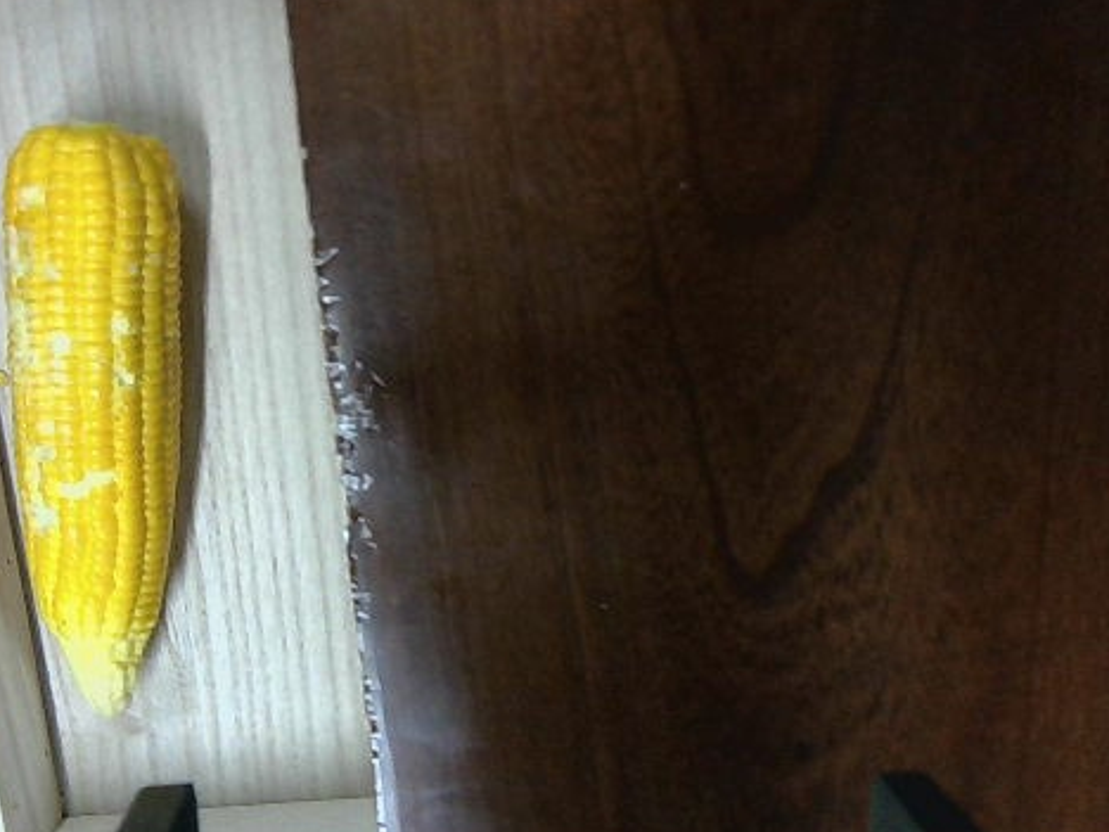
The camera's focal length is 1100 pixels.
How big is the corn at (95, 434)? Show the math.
Actual size ≈ 17.8 cm
Edge pixels: (91, 126), (99, 711)
Apparent size = √((99 − 91)² + (711 − 126)²) = 585 px
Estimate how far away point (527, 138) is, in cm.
25.3
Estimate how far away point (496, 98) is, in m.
0.251
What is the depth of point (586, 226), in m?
0.256
